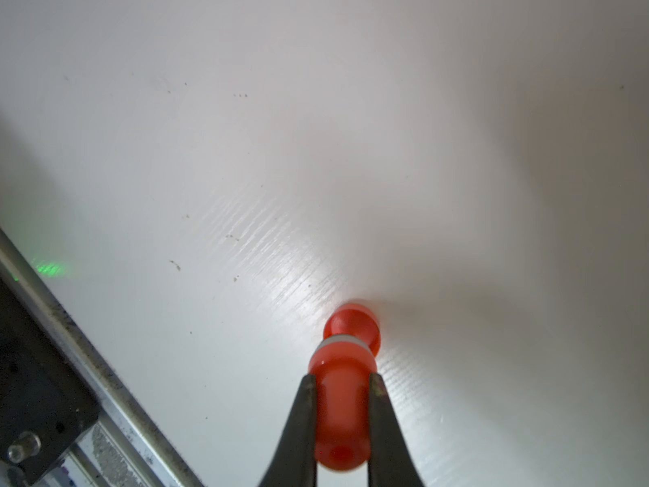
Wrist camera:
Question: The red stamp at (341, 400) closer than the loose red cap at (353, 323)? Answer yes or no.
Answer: Yes.

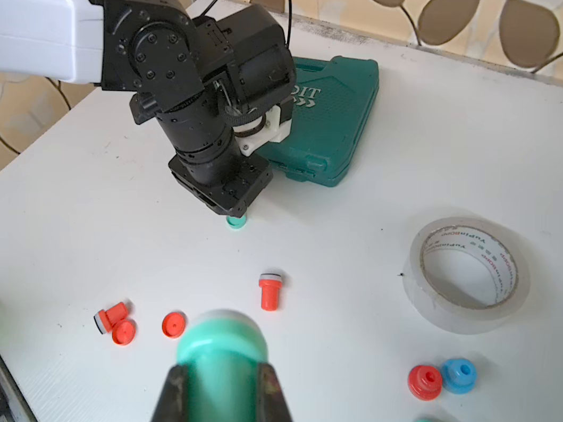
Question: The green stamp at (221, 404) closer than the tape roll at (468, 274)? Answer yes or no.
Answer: Yes.

